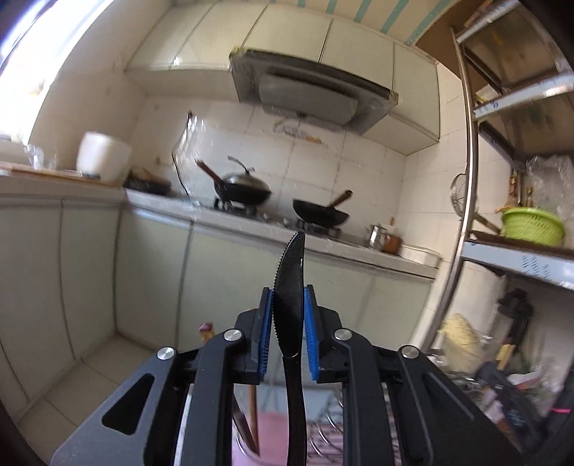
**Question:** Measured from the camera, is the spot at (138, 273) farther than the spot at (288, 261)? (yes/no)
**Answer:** Yes.

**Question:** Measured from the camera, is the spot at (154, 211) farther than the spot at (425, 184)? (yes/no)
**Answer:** No.

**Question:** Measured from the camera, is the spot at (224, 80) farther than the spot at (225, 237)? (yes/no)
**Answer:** Yes.

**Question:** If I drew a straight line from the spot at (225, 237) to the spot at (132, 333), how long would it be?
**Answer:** Roughly 747 millimetres.

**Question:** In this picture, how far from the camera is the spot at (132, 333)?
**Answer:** Roughly 851 millimetres.

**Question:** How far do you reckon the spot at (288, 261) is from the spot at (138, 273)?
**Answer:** Roughly 973 millimetres.

